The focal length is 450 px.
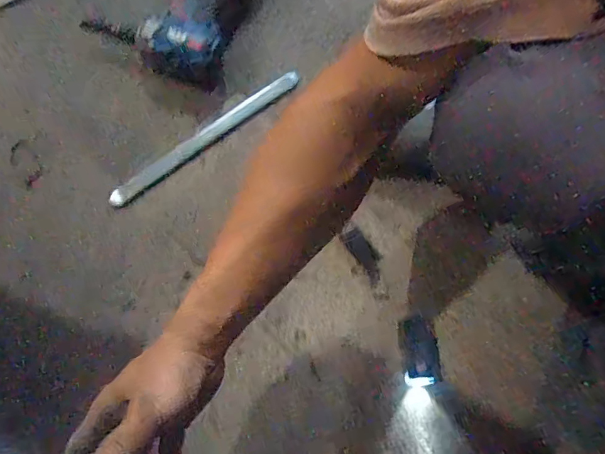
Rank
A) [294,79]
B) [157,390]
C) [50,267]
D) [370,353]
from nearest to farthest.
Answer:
[157,390] → [50,267] → [370,353] → [294,79]

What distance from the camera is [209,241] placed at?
54.6 cm

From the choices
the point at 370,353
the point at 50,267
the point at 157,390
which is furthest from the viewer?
the point at 370,353

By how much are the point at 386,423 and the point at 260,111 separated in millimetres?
412

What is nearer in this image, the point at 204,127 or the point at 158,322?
the point at 158,322

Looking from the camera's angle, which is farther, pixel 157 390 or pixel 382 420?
pixel 382 420

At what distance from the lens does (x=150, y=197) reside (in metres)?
0.543

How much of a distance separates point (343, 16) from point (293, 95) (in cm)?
14.1

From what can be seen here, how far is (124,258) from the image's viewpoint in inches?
20.44

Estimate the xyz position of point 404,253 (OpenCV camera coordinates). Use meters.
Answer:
(0.124, 0.032, 0.567)

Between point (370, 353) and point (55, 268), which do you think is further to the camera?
point (370, 353)

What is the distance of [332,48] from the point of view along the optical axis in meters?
0.648

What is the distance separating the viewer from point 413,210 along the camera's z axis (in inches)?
22.33

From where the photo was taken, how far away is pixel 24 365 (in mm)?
462

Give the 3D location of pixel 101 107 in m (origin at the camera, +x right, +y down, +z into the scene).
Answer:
(-0.246, -0.147, 0.531)

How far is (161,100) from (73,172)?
139 mm

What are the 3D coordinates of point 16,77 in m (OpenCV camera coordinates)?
(-0.338, -0.178, 0.504)

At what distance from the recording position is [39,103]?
516 millimetres

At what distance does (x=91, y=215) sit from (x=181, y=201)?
109mm

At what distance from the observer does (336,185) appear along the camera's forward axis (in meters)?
0.332

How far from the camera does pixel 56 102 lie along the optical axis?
520 millimetres

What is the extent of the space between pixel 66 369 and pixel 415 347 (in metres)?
0.400

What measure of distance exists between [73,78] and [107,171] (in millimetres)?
119
